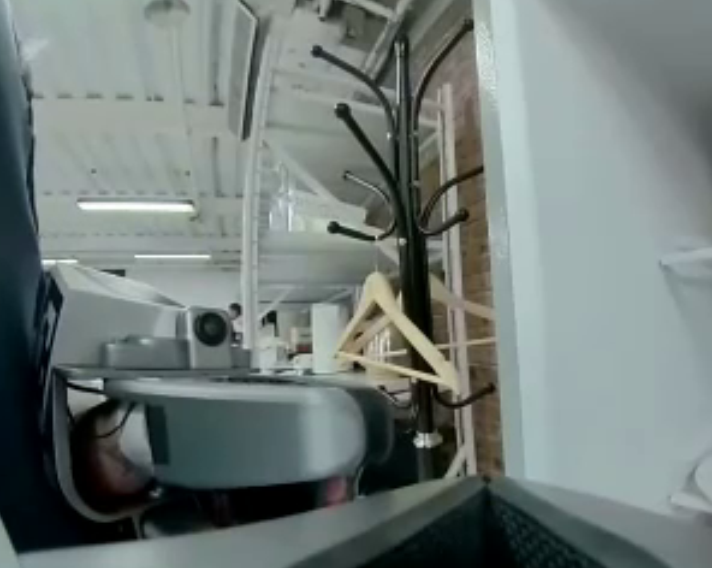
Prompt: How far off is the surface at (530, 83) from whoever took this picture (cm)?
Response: 19.4cm.

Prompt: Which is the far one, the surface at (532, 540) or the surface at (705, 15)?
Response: The surface at (705, 15).

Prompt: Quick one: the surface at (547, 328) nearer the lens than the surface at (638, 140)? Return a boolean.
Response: True

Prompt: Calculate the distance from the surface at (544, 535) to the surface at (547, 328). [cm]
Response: 12.9cm.

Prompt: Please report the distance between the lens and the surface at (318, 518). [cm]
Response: 8.3cm.

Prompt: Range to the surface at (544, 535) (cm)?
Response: 6.5cm.

